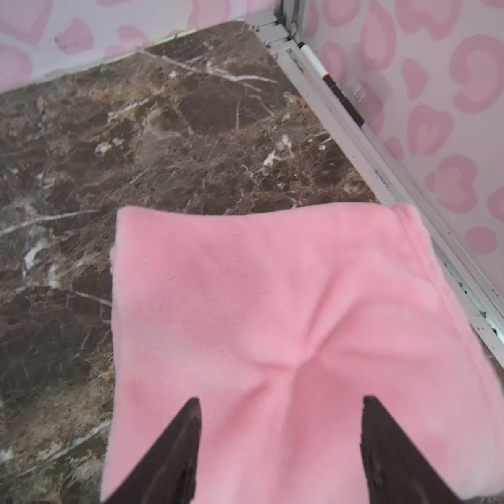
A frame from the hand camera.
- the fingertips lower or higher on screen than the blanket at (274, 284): lower
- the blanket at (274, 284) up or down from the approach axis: down
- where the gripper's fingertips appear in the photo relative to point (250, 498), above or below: above
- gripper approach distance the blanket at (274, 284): 12.2 cm
